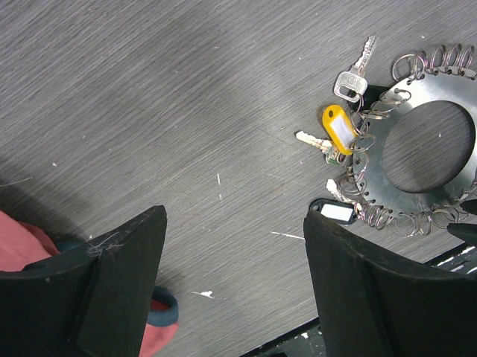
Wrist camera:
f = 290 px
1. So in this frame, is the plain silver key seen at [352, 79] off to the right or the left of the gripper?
Right.
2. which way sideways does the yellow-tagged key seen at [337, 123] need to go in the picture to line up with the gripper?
Left.
